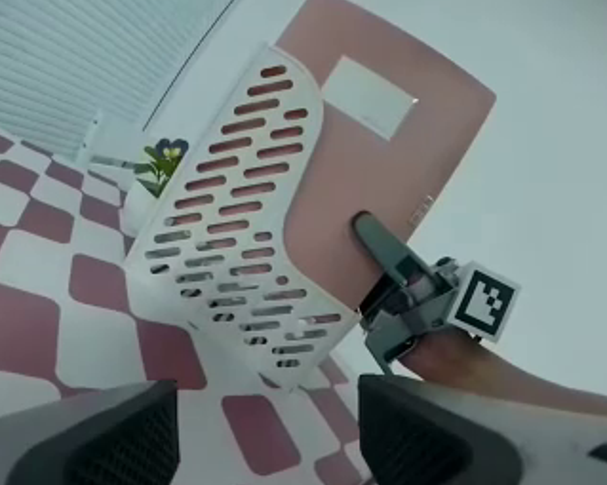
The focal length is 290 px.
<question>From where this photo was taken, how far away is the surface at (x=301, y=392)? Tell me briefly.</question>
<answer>I'd say 33.5 centimeters.</answer>
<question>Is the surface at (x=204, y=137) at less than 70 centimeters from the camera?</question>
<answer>Yes.</answer>
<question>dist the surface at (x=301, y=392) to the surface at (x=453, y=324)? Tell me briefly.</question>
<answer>That's roughly 19.6 centimeters.</answer>
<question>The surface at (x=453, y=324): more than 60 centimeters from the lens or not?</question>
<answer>No.</answer>
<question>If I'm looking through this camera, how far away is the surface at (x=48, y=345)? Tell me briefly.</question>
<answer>The depth is 16.0 centimeters.</answer>
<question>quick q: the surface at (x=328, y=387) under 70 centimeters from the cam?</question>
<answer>Yes.</answer>
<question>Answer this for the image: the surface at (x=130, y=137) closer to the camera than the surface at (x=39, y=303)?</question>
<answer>No.</answer>
